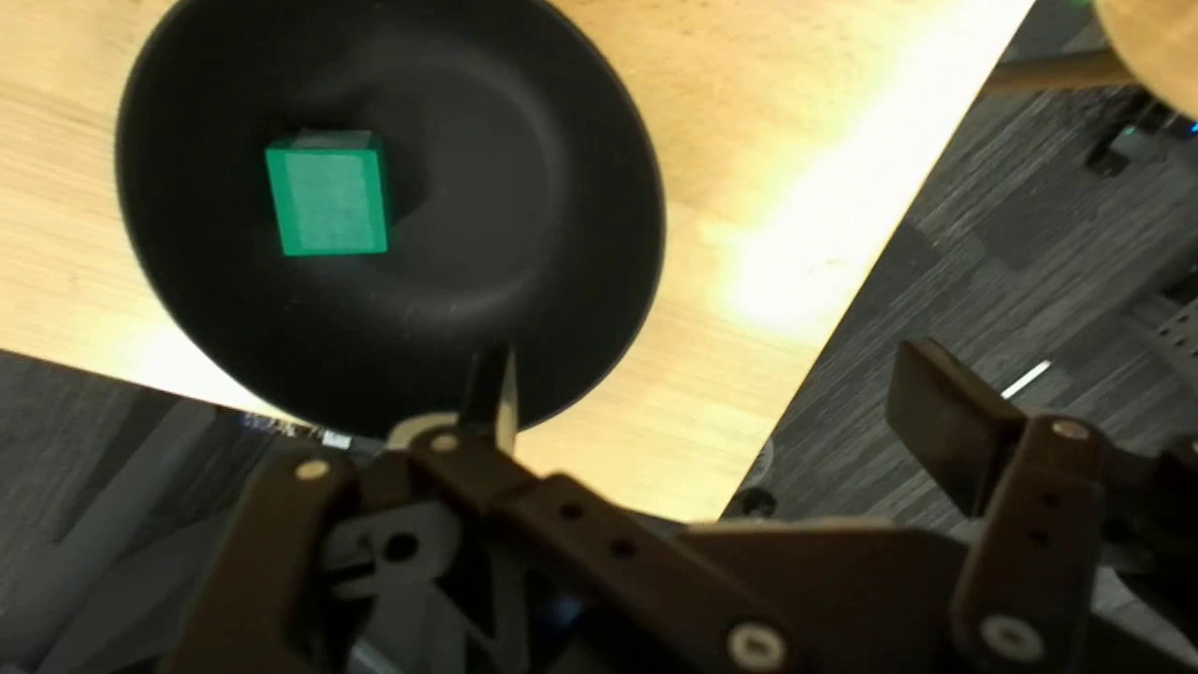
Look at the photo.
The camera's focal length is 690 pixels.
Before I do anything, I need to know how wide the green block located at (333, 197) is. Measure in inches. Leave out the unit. 1.5
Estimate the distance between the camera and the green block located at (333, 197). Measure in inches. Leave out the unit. 9.8
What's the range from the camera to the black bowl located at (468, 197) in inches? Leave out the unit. 11.1
